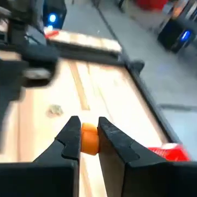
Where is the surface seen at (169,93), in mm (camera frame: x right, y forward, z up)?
(886, 2366, 59)

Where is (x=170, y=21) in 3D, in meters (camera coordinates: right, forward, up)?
(1.241, 3.265, 1.351)

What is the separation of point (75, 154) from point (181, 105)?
95.75 inches

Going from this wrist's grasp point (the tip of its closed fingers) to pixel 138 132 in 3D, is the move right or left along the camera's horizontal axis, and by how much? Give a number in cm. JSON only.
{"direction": "right", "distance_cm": 9.8}

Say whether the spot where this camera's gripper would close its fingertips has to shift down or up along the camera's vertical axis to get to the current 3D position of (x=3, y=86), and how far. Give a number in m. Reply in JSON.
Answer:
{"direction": "up", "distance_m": 0.028}

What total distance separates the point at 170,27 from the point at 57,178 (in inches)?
145.37

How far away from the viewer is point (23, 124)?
335 mm

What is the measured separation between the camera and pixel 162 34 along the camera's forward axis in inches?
135.22

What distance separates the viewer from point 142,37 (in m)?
3.482

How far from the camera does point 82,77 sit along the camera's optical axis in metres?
0.515

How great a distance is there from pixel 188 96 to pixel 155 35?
1834 millimetres

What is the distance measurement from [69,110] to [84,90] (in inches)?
3.52

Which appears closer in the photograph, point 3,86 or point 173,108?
point 3,86

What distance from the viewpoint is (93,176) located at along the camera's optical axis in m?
0.322

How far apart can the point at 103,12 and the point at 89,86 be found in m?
3.642

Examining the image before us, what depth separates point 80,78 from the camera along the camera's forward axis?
19.96 inches

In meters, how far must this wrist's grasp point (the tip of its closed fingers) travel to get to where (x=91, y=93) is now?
0.374

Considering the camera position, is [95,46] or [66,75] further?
[95,46]

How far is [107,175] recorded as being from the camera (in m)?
0.084

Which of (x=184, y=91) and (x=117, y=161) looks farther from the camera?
(x=184, y=91)

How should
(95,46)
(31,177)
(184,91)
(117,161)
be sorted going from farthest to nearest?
(184,91) > (95,46) > (117,161) > (31,177)

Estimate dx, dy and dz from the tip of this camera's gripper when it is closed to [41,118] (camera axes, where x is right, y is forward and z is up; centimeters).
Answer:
(-11.6, 25.3, -2.4)

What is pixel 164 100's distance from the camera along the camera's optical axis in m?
2.216

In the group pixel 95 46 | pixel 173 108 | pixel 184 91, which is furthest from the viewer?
pixel 184 91

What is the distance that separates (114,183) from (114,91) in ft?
1.506

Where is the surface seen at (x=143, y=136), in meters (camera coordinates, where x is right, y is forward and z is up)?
(0.107, 0.446, -0.091)

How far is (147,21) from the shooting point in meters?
4.395
